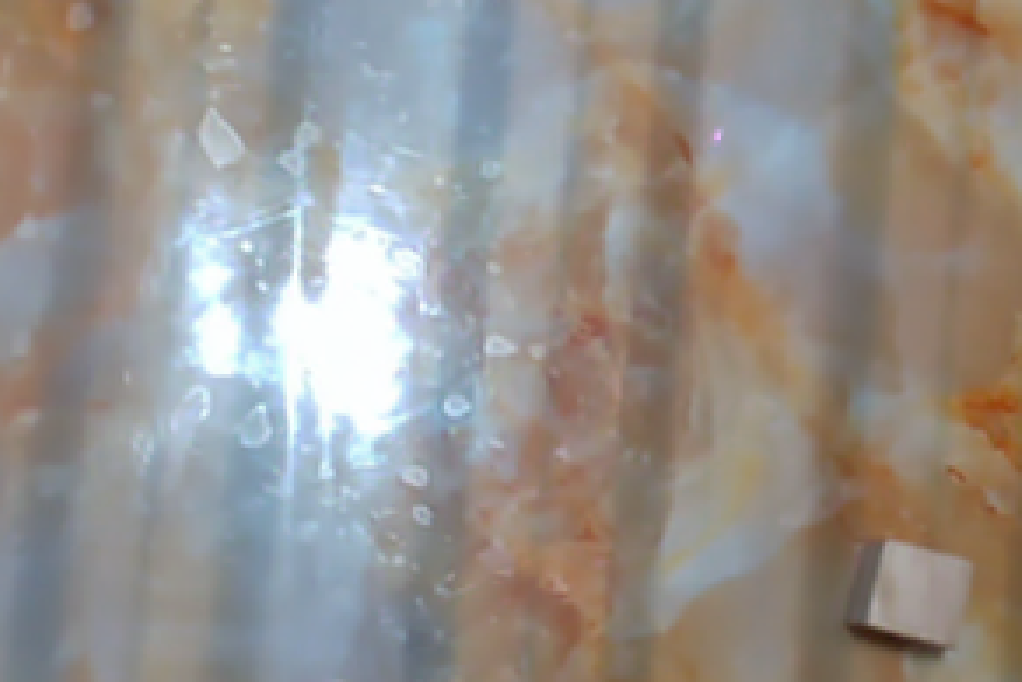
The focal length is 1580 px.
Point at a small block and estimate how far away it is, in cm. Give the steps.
Position in the image: (915, 582)
Edge pixels: (851, 580), (964, 605)
Apparent span = sqrt((964 - 851)^2 + (605 - 580)^2) = 116 px
Actual span ≈ 2.4 cm
Distance = focal length * actual span / apparent span = 1580 * 2.4 / 116 = 32.7 cm
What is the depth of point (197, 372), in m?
0.368
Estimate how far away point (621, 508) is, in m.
0.365
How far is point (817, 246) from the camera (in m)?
0.369
